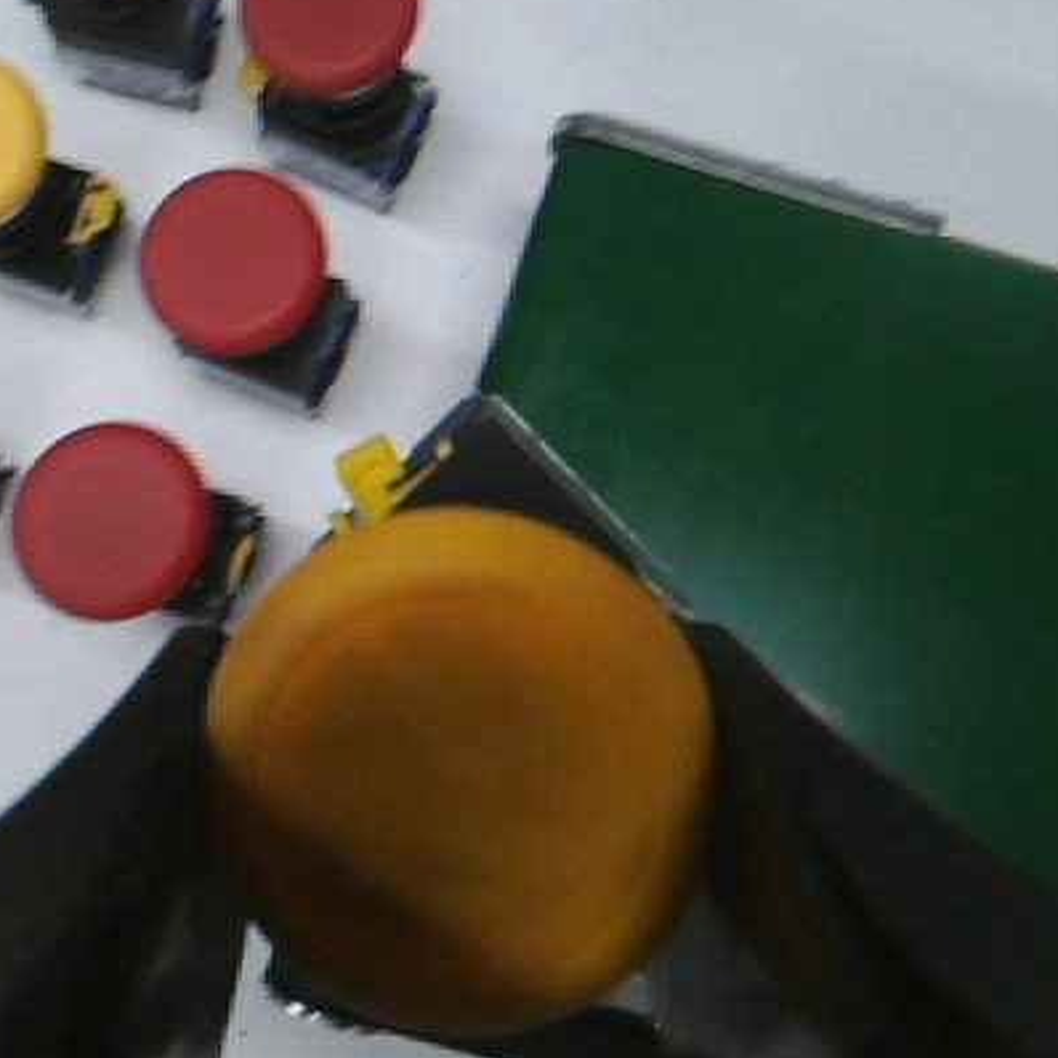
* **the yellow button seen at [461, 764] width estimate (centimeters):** 3.7
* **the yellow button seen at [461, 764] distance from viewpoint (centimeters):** 9.5
